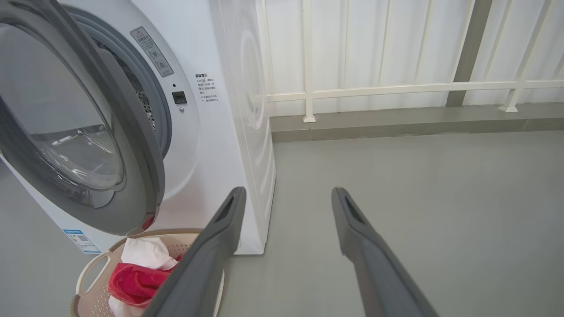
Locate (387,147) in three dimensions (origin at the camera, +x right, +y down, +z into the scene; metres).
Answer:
(0.599, -0.153, 1.200)

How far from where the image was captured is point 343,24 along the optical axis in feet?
3.994

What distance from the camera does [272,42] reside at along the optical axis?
129.1 centimetres

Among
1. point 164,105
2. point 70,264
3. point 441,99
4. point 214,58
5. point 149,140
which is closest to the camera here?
point 149,140

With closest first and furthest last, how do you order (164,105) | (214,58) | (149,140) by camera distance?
(149,140) < (214,58) < (164,105)

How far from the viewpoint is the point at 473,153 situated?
3.480 ft

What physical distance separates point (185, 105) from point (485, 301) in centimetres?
82.2

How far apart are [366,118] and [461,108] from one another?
64.6cm

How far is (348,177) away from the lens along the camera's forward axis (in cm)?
99.1

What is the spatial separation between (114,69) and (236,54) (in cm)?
24.6

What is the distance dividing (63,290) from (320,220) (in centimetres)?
83.9

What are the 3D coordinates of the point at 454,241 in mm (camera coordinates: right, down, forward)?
(540, 207, 648)

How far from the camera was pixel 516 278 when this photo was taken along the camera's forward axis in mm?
526

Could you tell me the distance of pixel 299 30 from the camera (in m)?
1.242

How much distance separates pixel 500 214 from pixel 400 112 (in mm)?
899

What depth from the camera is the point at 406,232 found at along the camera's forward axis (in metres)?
0.697

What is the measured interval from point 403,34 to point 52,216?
1.767 metres

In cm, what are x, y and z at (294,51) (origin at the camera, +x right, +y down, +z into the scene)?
(8.7, -75.2, 130.5)

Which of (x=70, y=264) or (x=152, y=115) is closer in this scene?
(x=152, y=115)

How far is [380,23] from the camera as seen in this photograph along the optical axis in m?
1.191

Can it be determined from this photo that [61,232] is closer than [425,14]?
Yes

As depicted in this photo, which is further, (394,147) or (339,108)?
(339,108)

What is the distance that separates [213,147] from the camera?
1.472ft
